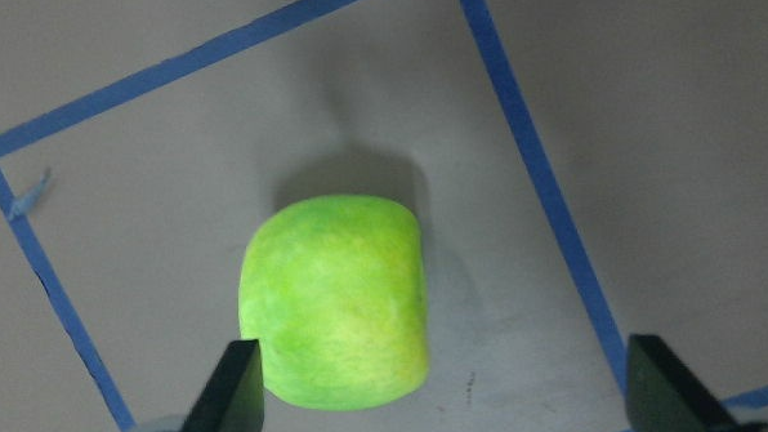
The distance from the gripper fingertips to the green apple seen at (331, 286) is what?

Estimated at 6 centimeters.

